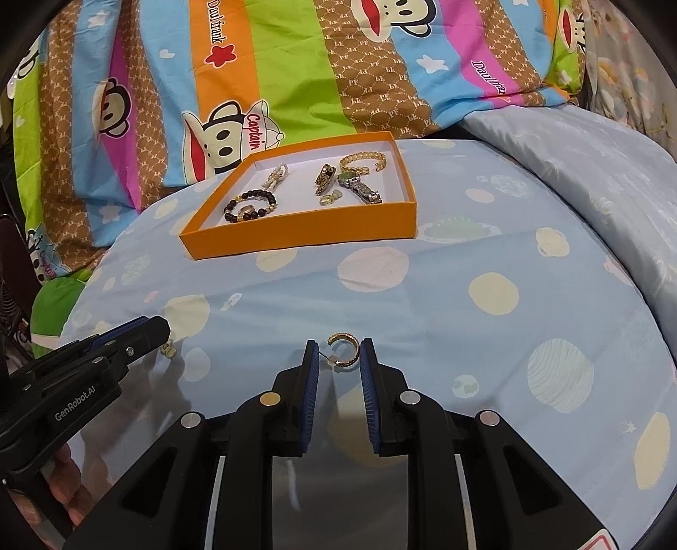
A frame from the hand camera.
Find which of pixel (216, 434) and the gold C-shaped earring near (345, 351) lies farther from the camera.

the gold C-shaped earring near (345, 351)

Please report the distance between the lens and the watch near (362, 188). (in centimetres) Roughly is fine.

25 cm

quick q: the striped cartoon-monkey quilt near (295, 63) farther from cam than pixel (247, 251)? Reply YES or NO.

YES

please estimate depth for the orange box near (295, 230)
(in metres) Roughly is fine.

0.20 m

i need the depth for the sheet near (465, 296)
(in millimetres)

151 mm

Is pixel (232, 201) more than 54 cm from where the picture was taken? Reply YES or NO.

NO

